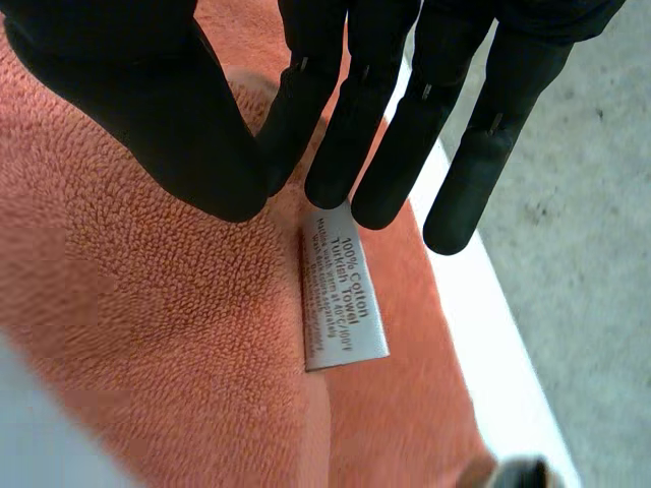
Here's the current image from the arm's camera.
Estimate the camera's range to point <568, 134>.

0.44 m

Estimate depth: point <605, 82>.

0.42 m

What distance is point <522, 141> from the camera at?

0.47 m

